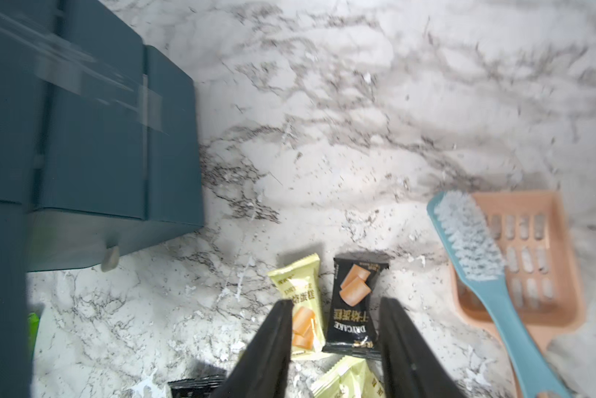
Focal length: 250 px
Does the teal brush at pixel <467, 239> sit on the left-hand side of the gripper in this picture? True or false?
False.
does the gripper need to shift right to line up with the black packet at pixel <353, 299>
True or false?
True.
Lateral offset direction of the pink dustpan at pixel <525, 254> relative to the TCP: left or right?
Right.
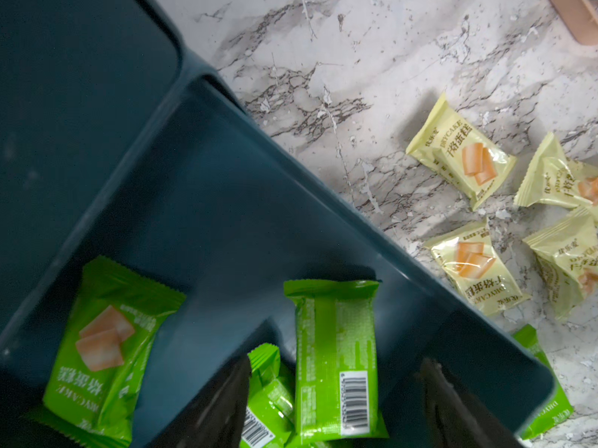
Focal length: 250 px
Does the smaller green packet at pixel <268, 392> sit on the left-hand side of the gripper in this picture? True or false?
True.
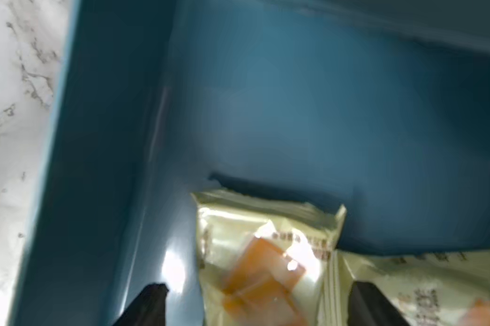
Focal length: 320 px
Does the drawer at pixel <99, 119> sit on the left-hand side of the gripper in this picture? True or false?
True.
